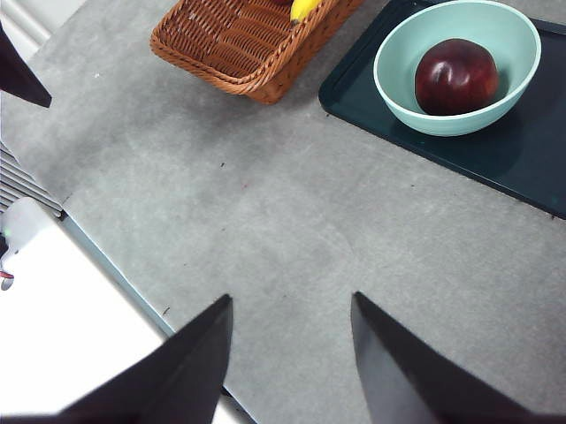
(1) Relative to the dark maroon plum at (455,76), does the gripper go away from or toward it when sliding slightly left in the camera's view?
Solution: away from
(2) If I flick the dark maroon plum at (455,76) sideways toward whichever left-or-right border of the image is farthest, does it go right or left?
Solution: left
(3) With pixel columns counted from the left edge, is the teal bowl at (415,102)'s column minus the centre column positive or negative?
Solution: positive
